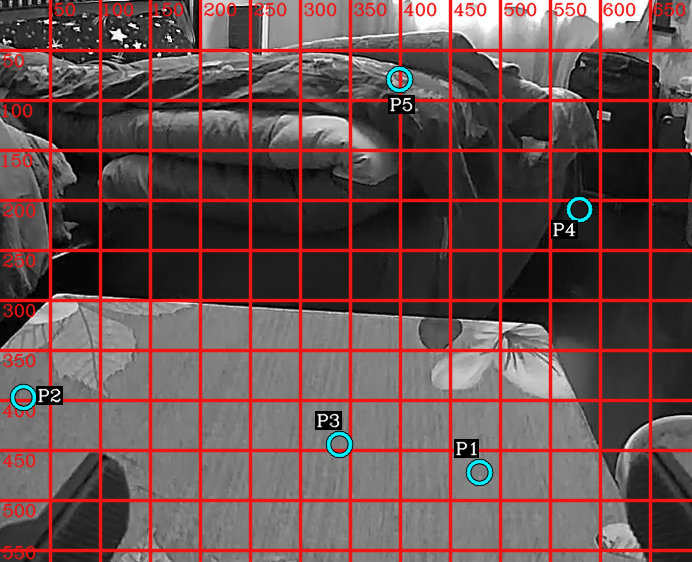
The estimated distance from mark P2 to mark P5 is 63.5 cm.
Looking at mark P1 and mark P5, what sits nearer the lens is mark P1.
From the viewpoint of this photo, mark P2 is 50.9 cm away.
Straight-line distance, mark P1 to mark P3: 11.1 cm.
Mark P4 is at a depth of 281.4 cm.
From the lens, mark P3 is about 47.6 cm away.
